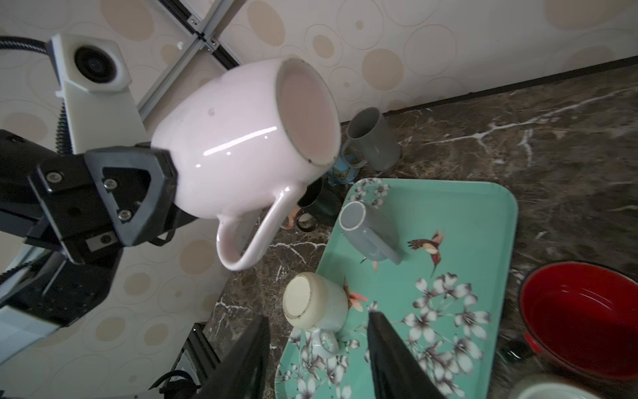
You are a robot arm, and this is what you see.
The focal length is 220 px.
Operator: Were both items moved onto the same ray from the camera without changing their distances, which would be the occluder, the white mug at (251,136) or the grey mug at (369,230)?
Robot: The white mug.
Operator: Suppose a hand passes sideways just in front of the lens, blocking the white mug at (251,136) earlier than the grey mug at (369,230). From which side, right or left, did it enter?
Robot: Left.
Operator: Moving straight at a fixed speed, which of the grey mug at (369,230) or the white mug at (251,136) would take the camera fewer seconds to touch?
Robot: The white mug.
